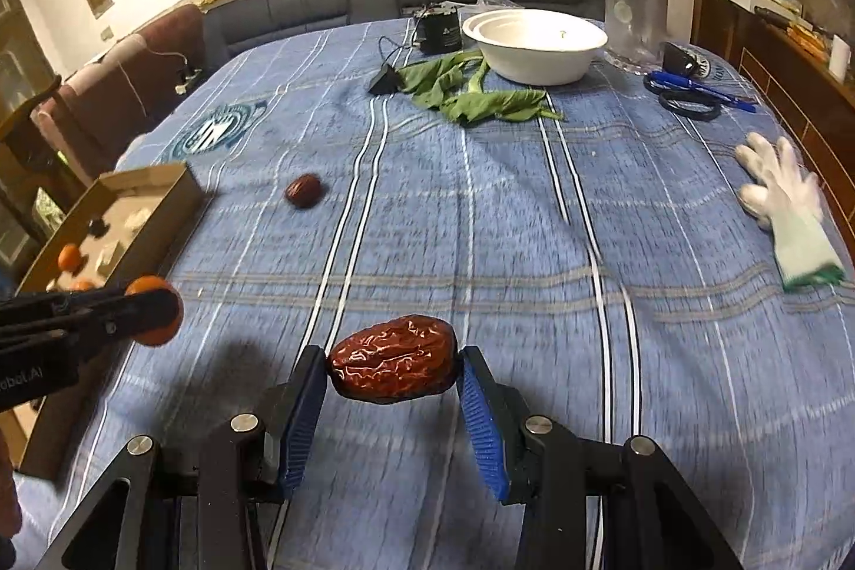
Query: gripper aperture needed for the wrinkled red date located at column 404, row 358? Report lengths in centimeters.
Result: The wrinkled red date located at column 404, row 358: about 2.6 cm.
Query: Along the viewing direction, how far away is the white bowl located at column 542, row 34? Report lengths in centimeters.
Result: I'd say 31.7 cm.
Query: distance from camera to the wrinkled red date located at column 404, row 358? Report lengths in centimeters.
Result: Maybe 10.9 cm.
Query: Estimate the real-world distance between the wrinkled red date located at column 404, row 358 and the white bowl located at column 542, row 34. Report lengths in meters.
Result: ~0.387 m
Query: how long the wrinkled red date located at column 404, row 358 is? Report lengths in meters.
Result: About 0.041 m, I think.
